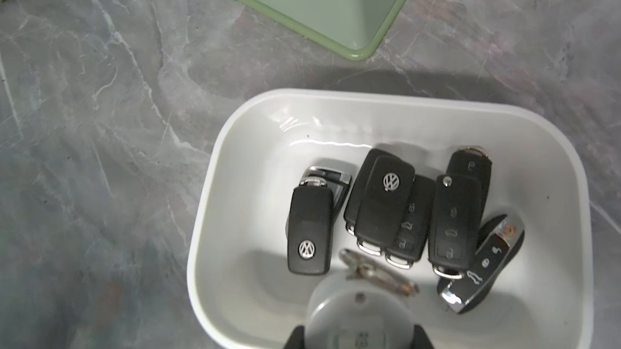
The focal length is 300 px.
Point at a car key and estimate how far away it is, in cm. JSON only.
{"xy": [391, 175], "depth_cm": 23.0}
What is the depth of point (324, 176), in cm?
25.2
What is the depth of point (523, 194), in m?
0.24
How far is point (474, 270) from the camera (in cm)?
21.6
